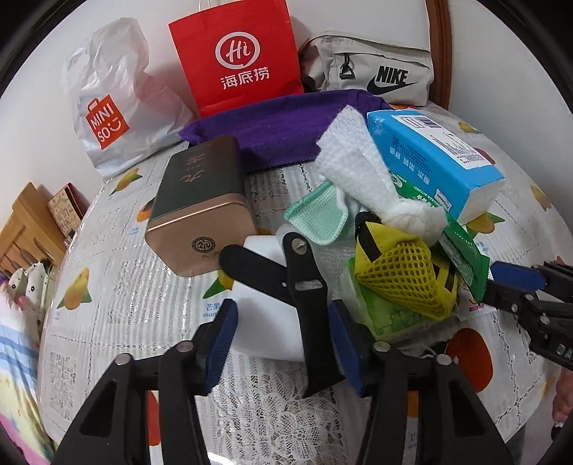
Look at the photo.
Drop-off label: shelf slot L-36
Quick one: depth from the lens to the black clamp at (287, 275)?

120 millimeters

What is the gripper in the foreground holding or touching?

A black handle-like object

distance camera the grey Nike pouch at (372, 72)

323 millimeters

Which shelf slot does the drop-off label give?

The label gives shelf slot L-36.

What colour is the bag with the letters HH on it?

Red

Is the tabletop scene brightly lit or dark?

Brightly lit

